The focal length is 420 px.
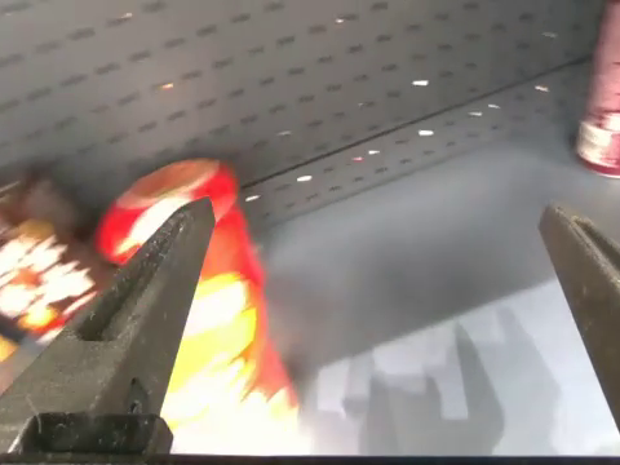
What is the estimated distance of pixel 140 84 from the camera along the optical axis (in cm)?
31.5

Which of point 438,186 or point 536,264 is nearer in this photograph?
point 536,264

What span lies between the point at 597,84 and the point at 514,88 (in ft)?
0.251

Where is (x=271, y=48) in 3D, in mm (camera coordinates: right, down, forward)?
(-27, -134, 316)

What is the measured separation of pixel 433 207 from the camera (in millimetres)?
386

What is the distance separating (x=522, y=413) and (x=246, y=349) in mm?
175

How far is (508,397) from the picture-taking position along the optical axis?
259 mm

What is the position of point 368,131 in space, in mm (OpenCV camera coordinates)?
(54, -91, 382)

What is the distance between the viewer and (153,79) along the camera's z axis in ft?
1.031

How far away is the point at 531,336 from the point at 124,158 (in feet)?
1.088

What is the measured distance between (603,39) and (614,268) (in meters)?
0.301

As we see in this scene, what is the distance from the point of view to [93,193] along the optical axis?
36.3 cm

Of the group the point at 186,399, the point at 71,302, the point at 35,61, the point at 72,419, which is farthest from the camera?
the point at 71,302

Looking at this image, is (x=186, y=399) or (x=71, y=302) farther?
(x=71, y=302)

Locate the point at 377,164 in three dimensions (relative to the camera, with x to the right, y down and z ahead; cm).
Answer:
(6.7, -6.5, 40.8)

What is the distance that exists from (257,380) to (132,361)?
0.152 m

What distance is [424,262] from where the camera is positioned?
34.7 cm

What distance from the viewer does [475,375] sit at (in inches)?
10.81

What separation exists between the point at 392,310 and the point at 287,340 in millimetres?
85

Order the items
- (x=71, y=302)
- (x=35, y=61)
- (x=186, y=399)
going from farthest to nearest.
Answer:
(x=71, y=302), (x=35, y=61), (x=186, y=399)

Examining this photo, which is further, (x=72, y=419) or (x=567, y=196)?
(x=567, y=196)

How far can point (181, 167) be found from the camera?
34.7 cm

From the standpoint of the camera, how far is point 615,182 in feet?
1.140
